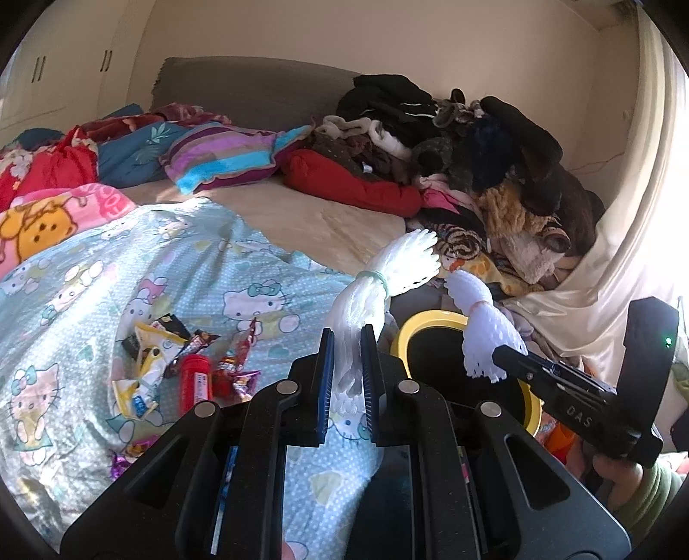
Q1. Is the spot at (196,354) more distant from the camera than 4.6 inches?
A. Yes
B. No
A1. A.

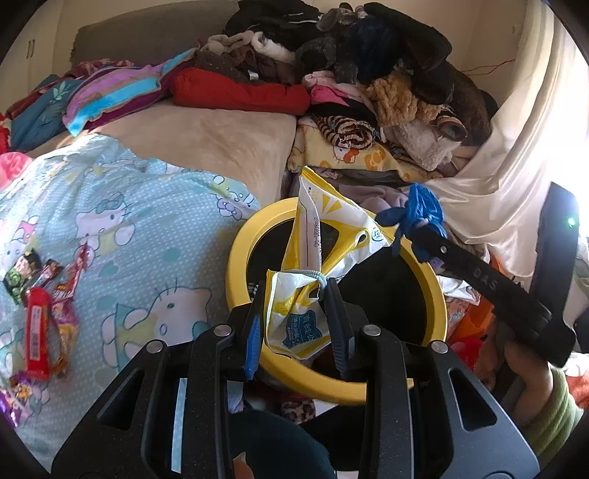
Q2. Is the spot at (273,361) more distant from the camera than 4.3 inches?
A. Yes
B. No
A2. A.

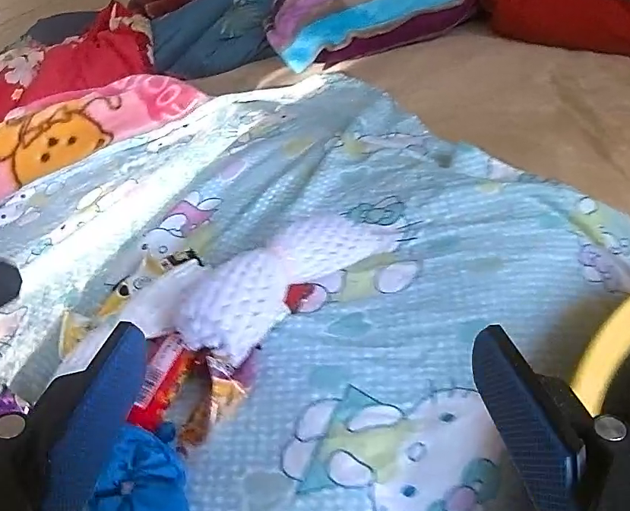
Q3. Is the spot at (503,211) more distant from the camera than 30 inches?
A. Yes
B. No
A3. B.

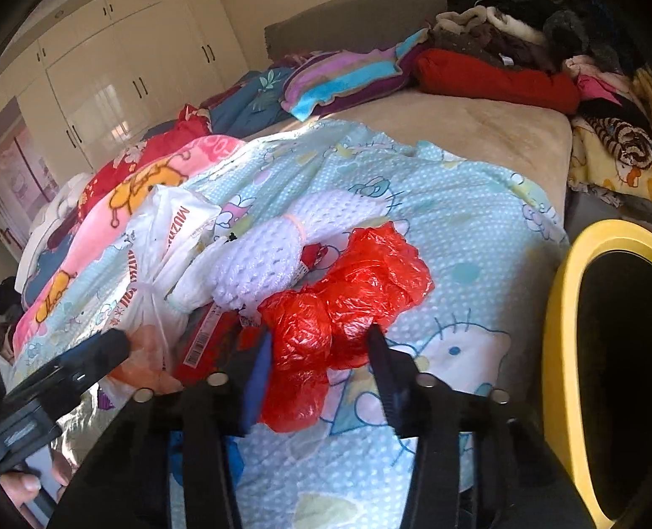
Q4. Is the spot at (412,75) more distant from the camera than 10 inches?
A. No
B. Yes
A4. B.

